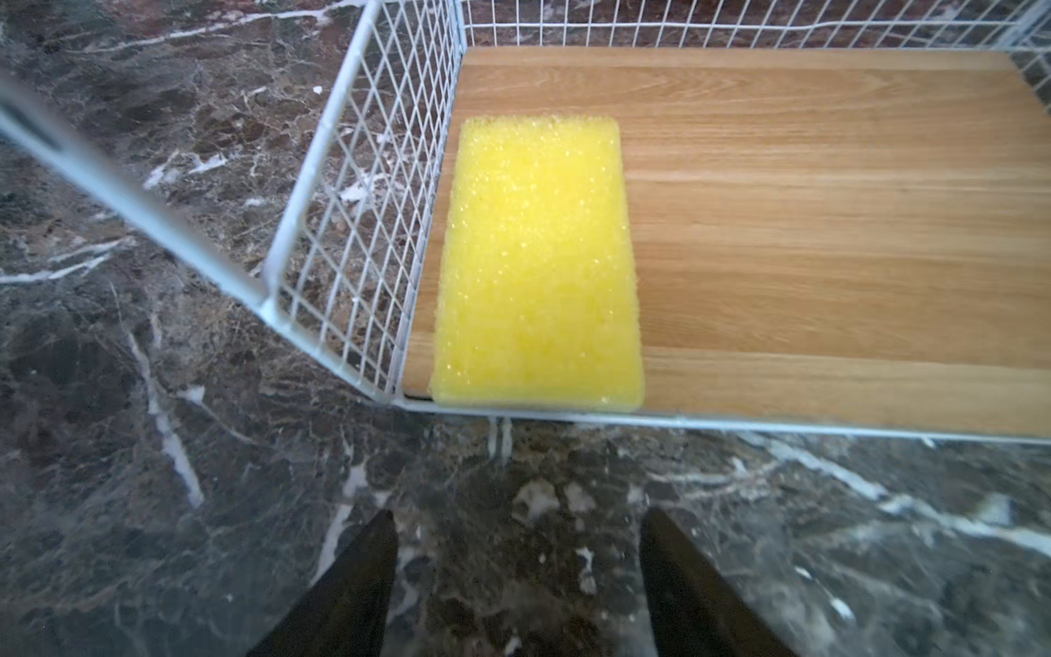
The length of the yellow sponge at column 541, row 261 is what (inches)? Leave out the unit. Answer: 4.6
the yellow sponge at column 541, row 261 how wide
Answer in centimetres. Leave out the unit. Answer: 7.0
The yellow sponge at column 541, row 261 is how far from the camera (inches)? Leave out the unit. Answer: 5.2
